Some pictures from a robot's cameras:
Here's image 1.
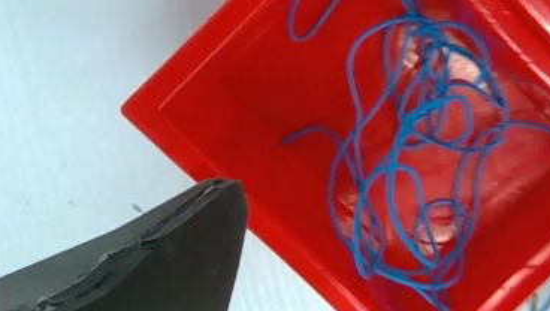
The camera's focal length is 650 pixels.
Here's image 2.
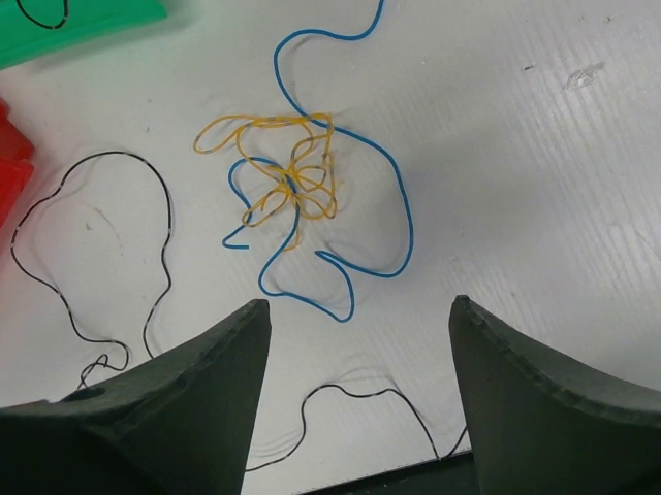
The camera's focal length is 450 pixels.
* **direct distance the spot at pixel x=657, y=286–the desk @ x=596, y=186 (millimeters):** 58
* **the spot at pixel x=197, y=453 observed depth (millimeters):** 86
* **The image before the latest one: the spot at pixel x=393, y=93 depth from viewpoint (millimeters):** 290
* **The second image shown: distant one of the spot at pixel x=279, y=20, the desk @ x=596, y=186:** spot at pixel x=279, y=20
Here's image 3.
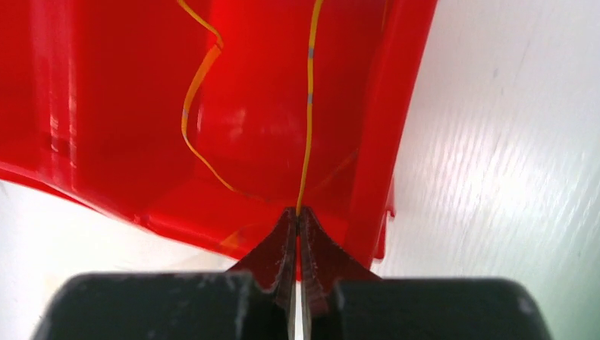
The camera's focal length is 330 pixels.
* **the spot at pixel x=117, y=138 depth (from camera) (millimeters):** 150
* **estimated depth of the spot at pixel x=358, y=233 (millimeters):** 118
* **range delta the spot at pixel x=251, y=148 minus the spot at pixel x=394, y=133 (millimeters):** 81
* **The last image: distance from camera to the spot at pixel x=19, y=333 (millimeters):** 291
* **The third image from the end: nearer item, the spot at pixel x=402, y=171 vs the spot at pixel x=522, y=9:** spot at pixel x=522, y=9
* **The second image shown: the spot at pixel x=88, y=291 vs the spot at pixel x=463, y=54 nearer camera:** spot at pixel x=463, y=54
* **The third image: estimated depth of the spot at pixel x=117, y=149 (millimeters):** 151
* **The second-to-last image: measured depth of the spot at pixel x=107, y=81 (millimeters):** 277
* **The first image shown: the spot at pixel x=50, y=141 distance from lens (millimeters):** 324
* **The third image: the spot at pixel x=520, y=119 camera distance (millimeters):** 152
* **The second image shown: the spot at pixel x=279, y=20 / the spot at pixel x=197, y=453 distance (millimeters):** 215
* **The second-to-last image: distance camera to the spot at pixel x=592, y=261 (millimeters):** 211
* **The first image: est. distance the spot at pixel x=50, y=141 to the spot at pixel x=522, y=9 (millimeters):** 222
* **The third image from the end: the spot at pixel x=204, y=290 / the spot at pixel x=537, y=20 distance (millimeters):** 141
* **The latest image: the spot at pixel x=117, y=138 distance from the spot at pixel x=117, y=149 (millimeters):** 5
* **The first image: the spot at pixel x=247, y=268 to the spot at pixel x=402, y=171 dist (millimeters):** 89
